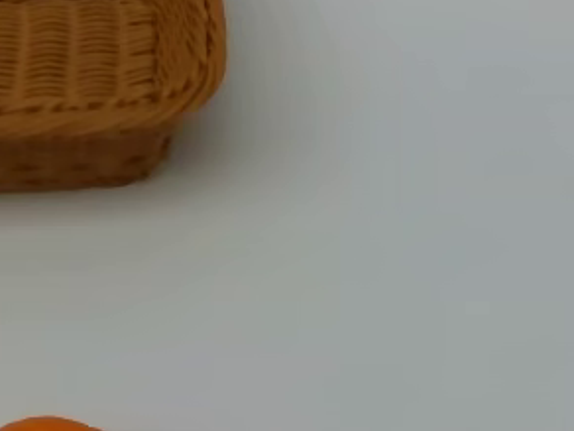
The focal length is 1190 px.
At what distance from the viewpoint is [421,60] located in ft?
2.025

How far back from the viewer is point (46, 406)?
1.511 ft

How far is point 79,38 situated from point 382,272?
22.0 cm

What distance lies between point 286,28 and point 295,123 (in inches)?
3.03

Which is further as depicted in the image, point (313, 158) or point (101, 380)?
point (313, 158)

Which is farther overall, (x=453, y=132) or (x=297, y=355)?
(x=453, y=132)

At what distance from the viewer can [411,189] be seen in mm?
548

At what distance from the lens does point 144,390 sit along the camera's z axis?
466 millimetres

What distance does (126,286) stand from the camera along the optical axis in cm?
50.6

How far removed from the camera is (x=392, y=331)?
488 mm

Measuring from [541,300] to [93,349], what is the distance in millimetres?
185

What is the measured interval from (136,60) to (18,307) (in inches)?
6.47

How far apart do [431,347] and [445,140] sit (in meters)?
0.127

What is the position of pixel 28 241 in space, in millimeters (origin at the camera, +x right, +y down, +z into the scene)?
(-114, 11, 525)

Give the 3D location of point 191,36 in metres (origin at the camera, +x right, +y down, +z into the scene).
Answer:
(-0.044, -0.082, 0.551)

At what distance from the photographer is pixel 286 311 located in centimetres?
49.6

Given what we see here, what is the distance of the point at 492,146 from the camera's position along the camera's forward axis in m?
0.570

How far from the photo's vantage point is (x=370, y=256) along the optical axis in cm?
51.8

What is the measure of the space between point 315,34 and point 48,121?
0.636 feet

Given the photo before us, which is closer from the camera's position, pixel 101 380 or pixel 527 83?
pixel 101 380

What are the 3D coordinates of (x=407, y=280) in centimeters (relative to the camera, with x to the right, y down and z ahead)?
(5.1, 2.7, 50.9)
